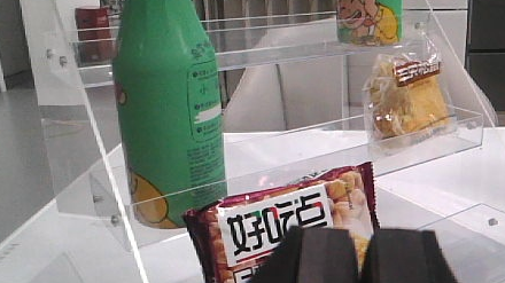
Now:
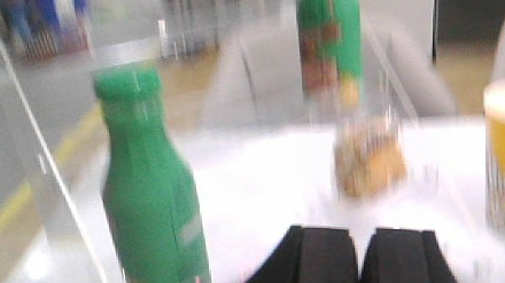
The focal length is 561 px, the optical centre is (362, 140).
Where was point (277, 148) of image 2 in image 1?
[305, 143]
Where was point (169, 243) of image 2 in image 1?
[182, 116]
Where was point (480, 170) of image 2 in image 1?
out of view
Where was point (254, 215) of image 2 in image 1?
hidden
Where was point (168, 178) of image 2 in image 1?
[186, 35]
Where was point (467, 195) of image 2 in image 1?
out of view
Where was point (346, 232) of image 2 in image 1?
on the gripper
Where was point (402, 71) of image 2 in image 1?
hidden
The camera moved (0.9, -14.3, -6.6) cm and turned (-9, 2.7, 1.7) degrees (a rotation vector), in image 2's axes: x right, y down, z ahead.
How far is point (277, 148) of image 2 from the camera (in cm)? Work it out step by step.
In image 1: (305, 143)
Lens distortion: small
Corrected for the turn = (305, 143) rotated by (9, -2.7, -1.7) degrees = (276, 56)
Parallax in y = 56 - 148 = -92 px
Pixels from centre = 56 - 140 = -84 px
Depth = (focal length × move down - pixels from centre × move ahead) / parallax = (561 × (-14.3) - (-84) × (-6.6)) / (-92) = (-8022.3 - 554.4) / (-92) = -8576.7 / (-92) = 93.2 cm
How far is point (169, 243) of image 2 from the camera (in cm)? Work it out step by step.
In image 1: (182, 116)
Lens distortion: small
Corrected for the turn = (182, 116) rotated by (9, -2.7, -1.7) degrees = (147, 31)
Parallax in y = 31 - 243 = -212 px
Pixels from centre = 31 - 140 = -109 px
Depth = (focal length × move down - pixels from centre × move ahead) / parallax = (561 × (-14.3) - (-109) × (-6.6)) / (-212) = (-8022.3 - 719.4) / (-212) = -8741.7 / (-212) = 41.2 cm
